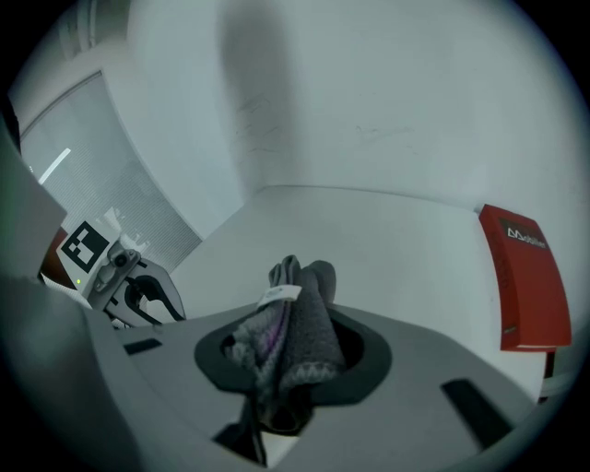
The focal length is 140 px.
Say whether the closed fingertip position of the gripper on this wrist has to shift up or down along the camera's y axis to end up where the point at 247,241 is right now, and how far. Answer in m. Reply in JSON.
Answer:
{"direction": "up", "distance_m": 0.032}

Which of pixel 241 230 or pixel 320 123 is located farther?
pixel 241 230

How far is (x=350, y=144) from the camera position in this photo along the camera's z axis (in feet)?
0.89

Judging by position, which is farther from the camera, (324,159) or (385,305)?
(324,159)

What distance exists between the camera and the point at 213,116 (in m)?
0.39

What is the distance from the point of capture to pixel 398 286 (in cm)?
15.6

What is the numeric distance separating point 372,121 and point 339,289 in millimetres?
315

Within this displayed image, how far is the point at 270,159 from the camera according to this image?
441 mm

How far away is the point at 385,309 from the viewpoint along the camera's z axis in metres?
0.14

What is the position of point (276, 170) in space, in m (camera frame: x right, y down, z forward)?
(-0.070, -0.220, 0.463)

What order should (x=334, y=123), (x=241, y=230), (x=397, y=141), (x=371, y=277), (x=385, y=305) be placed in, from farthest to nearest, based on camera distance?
(x=241, y=230), (x=334, y=123), (x=397, y=141), (x=371, y=277), (x=385, y=305)

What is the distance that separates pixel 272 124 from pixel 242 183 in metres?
0.34

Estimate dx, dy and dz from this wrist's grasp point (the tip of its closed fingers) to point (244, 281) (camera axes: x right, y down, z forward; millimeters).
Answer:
(-88, 38, 133)

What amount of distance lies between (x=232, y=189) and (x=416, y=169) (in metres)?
0.71

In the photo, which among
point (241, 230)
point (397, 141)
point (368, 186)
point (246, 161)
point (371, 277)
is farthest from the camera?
point (246, 161)

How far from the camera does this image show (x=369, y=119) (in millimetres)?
212

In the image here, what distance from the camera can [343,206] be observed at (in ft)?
1.02

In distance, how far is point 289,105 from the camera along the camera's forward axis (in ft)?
0.89

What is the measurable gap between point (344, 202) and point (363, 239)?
0.12 m

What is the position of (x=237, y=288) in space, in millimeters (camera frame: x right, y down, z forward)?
(-107, 102, 233)

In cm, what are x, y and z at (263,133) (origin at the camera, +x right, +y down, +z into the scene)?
(-10.0, -30.3, 36.7)

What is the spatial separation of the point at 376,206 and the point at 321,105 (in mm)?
255

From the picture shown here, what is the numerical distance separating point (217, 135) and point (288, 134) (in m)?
0.34

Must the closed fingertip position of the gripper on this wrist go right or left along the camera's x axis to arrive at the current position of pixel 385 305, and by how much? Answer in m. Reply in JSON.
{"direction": "right", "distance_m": 0.120}

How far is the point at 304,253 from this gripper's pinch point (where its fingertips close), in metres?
0.14

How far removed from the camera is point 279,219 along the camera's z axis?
348 millimetres

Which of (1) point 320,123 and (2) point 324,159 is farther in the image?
(2) point 324,159
